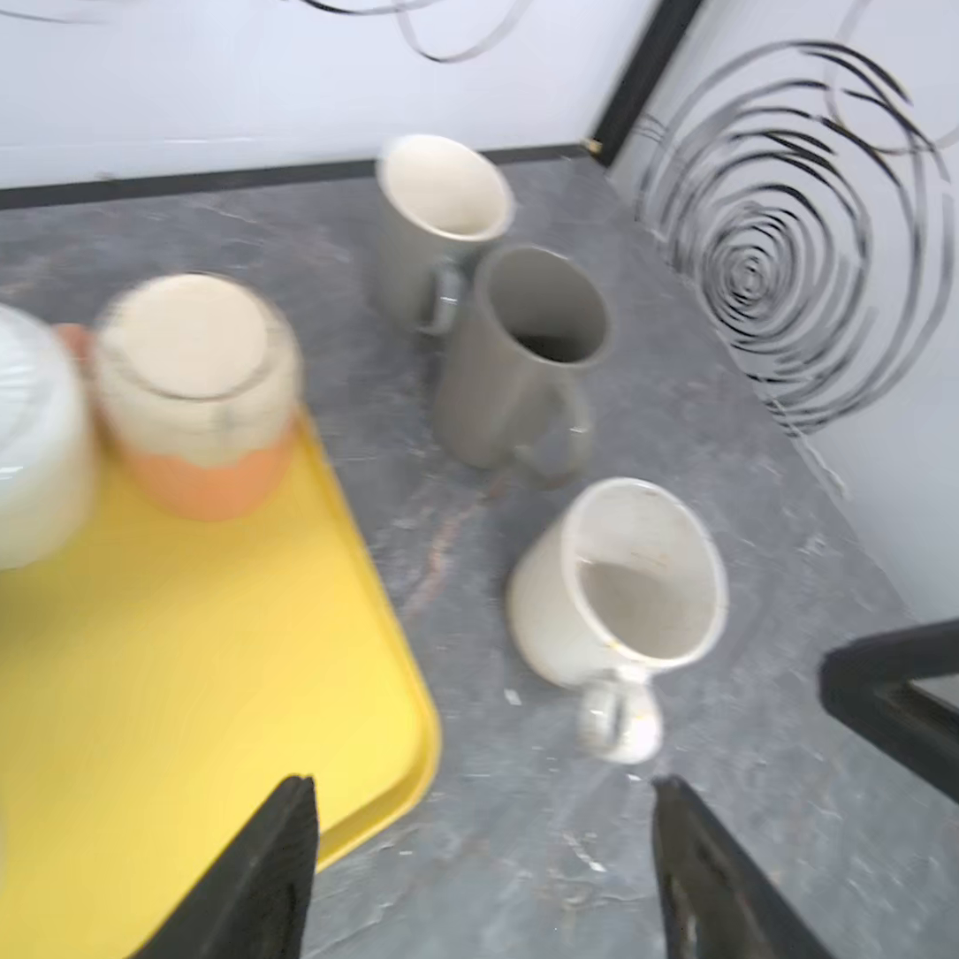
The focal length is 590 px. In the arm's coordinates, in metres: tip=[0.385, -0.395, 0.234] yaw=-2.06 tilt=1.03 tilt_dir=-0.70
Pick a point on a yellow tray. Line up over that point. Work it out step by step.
Yellow tray: at (186, 662)
Spot straight below the gripper: (320, 827)
Gap right in the image: about -0.072 m
Gap up in the image: about 0.066 m
Image right, in the arm's axes = (cos(yaw), sin(yaw)) = (cos(-2.06), sin(-2.06)) = (-0.470, -0.883)
Image up, in the arm's axes = (-sin(yaw), cos(yaw)) = (0.883, -0.470)
Move = gap right * image right + gap up * image up = -0.072 * (-0.470, -0.883) + 0.066 * (0.883, -0.470) = (0.092, 0.033) m
Goal = tip + move = (0.385, -0.395) + (0.092, 0.033) = (0.477, -0.362) m
Length of the move = sqrt(0.092^2 + 0.033^2) = 0.098 m
Lined up to begin with (within 0.02 m)? 0.098 >= 0.02, so no
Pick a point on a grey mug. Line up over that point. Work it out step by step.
Grey mug: at (545, 334)
Spot straight below the gripper: (320, 827)
Gap right in the image: about 0.097 m
Gap up in the image: about 0.247 m
Image right, in the arm's axes = (cos(yaw), sin(yaw)) = (cos(-2.06), sin(-2.06)) = (-0.470, -0.883)
Image up, in the arm's axes = (-sin(yaw), cos(yaw)) = (0.883, -0.470)
Move = gap right * image right + gap up * image up = 0.097 * (-0.470, -0.883) + 0.247 * (0.883, -0.470) = (0.173, -0.202) m
Goal = tip + move = (0.385, -0.395) + (0.173, -0.202) = (0.558, -0.597) m
Length of the move = sqrt(0.173^2 + (-0.202)^2) = 0.266 m
Lined up to begin with (within 0.02 m)? 0.266 >= 0.02, so no
